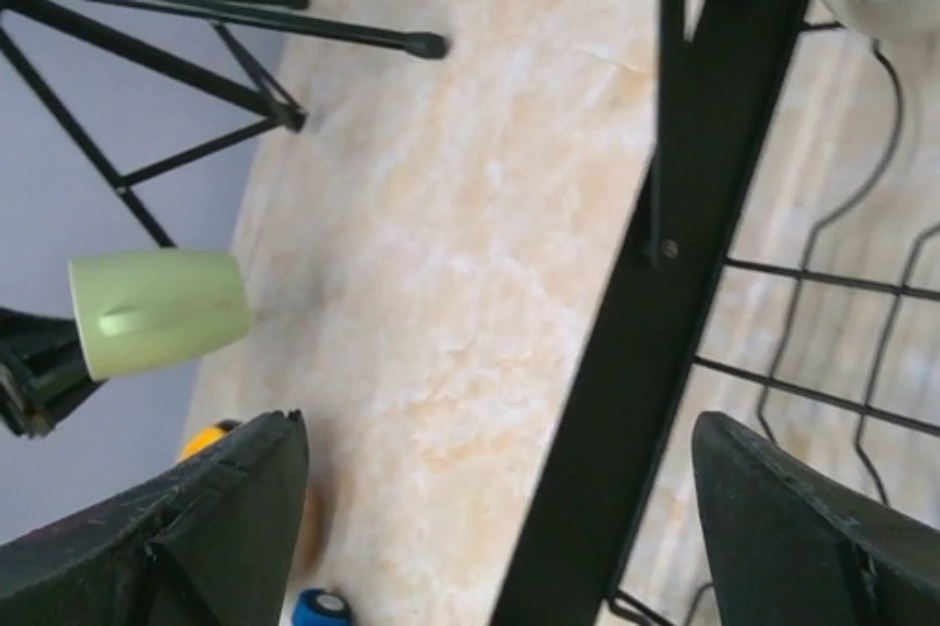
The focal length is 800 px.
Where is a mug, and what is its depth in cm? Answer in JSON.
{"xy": [163, 310], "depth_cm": 50.3}
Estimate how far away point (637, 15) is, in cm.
40.7
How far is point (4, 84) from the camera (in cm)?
75.0
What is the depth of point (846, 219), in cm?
28.5
